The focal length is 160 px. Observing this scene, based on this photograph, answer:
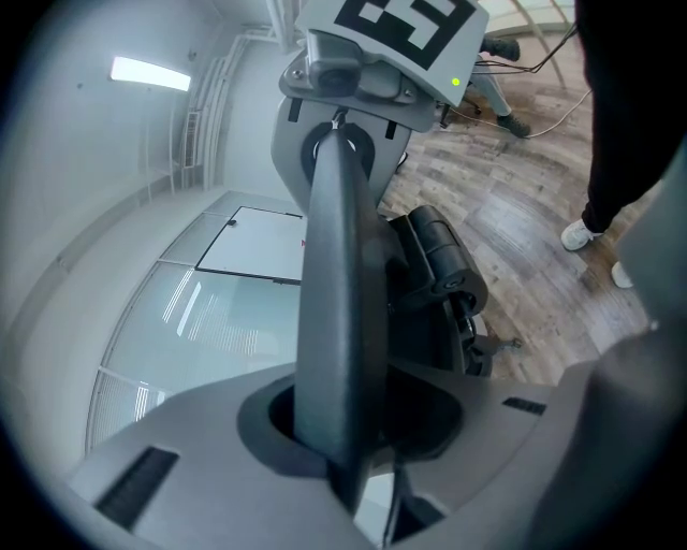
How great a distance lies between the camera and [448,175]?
3.383 ft

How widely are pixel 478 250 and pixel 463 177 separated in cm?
57.2

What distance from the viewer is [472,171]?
834mm

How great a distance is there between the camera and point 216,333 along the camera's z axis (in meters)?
0.909

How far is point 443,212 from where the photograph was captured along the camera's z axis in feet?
3.572

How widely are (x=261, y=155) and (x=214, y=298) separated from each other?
8.190 ft

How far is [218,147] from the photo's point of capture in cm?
192.3

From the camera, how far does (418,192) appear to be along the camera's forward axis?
1.341 metres

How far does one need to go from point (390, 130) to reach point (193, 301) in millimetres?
1497

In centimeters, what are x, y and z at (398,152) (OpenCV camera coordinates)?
(4.2, -9.4, 10.0)

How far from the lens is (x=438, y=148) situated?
43.02 inches

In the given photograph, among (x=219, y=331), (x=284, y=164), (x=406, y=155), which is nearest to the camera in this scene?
(x=284, y=164)

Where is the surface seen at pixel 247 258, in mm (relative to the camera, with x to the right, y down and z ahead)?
(-708, -140, 1101)

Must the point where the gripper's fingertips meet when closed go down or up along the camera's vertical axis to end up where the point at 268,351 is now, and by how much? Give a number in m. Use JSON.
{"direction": "down", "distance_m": 0.454}

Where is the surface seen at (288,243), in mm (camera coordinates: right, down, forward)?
(-493, -308, 1411)

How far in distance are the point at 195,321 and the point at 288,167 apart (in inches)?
52.25

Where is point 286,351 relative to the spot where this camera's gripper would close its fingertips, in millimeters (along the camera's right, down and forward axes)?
(-398, 464, 918)

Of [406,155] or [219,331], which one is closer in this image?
[219,331]

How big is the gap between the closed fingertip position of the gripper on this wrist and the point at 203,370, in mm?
1171

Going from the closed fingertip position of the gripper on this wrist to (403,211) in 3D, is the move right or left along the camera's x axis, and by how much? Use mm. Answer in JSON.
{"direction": "right", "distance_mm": 609}

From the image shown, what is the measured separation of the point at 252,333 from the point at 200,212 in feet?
6.428

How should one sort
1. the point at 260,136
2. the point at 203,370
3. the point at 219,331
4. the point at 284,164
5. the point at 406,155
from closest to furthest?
the point at 284,164, the point at 203,370, the point at 219,331, the point at 406,155, the point at 260,136

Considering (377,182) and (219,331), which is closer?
(377,182)

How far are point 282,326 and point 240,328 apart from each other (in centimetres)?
30.6

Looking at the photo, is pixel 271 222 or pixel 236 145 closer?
pixel 271 222

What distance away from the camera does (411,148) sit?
4.635ft

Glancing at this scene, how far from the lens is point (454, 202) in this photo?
3.271 ft
